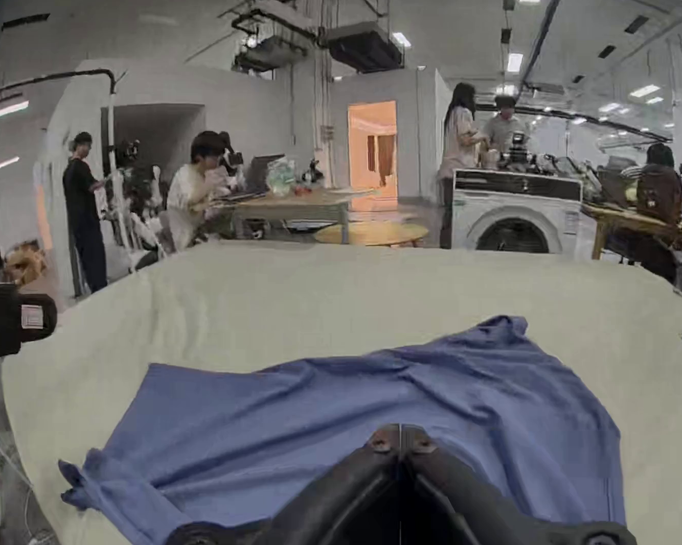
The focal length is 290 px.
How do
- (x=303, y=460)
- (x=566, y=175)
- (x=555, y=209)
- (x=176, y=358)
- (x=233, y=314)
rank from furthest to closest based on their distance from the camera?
1. (x=566, y=175)
2. (x=555, y=209)
3. (x=233, y=314)
4. (x=176, y=358)
5. (x=303, y=460)

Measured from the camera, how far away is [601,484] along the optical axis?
0.141m

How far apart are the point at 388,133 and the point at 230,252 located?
18.502 ft

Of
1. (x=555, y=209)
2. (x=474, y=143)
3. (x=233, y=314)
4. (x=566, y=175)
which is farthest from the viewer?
(x=474, y=143)

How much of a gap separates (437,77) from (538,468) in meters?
6.792

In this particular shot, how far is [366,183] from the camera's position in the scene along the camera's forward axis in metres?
6.348

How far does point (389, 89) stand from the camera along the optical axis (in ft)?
17.743

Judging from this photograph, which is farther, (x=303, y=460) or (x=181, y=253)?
(x=181, y=253)

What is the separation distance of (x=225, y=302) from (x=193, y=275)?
0.324 m

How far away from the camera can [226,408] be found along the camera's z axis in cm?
33.5

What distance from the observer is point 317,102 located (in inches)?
221.31

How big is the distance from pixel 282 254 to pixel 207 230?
3.204 ft

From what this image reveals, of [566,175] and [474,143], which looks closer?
[566,175]

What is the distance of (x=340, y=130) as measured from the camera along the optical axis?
6117mm

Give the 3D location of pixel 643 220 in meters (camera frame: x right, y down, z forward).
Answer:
(1.258, -0.271, 0.754)

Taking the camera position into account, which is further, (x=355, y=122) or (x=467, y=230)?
(x=355, y=122)

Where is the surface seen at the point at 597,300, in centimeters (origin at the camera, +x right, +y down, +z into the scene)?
(59.4, 5.3, 49.4)

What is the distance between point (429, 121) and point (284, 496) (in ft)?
20.701

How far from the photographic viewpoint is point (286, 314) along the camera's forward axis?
23.07 inches

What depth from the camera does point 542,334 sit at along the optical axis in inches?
16.17

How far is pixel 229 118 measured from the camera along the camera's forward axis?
4.712 metres

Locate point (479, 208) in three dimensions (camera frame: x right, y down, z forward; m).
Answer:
(0.595, -0.293, 1.156)

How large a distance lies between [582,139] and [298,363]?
26.936 ft
